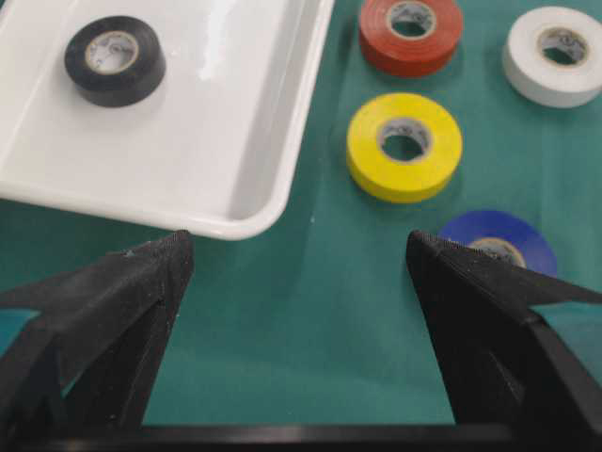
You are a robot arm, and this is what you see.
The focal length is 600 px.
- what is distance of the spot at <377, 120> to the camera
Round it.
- About 0.40 m from the camera.
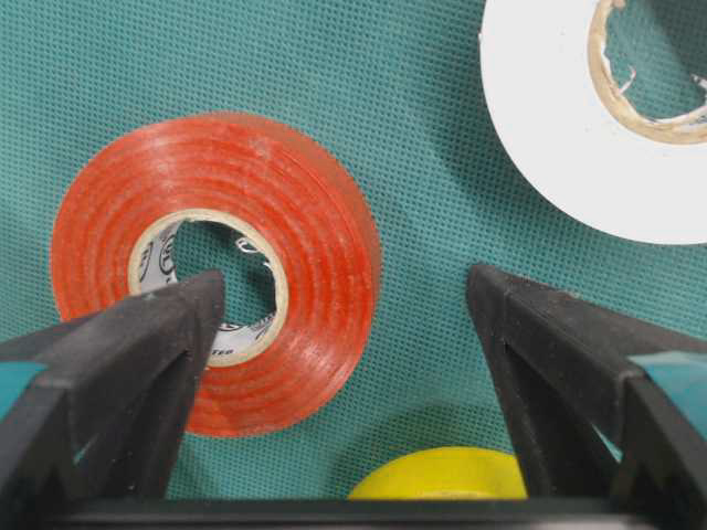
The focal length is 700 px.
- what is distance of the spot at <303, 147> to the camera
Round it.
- About 0.15 m from the camera.
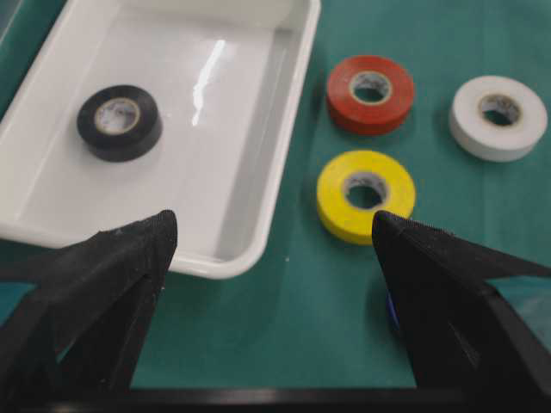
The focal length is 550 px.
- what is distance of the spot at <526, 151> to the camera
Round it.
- About 0.44 m from the camera.
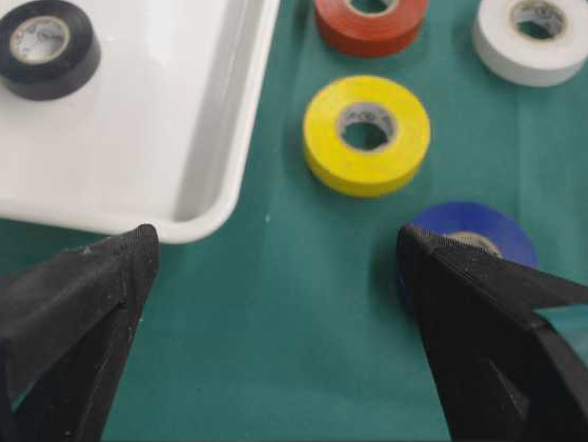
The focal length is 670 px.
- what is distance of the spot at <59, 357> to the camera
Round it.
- About 0.11 m from the camera.
